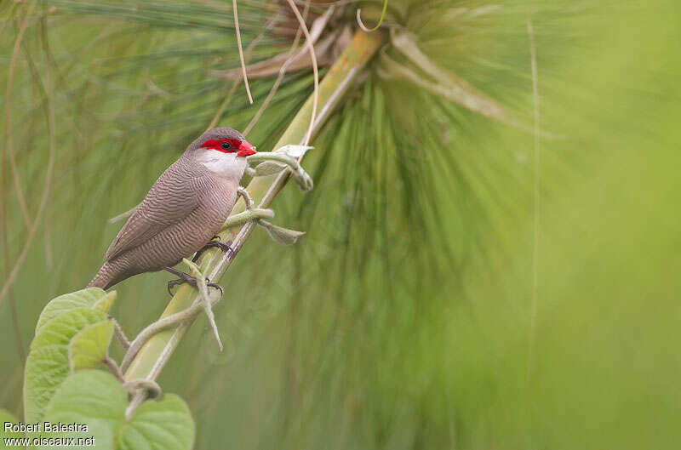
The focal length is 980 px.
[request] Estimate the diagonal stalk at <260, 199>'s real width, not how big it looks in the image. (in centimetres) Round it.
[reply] about 1 centimetre
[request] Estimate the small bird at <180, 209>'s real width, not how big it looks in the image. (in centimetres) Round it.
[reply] about 4 centimetres
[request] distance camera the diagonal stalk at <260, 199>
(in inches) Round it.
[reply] about 15 inches
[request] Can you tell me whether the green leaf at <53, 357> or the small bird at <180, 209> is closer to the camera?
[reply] the green leaf
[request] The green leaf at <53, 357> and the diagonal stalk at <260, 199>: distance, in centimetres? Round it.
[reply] about 10 centimetres
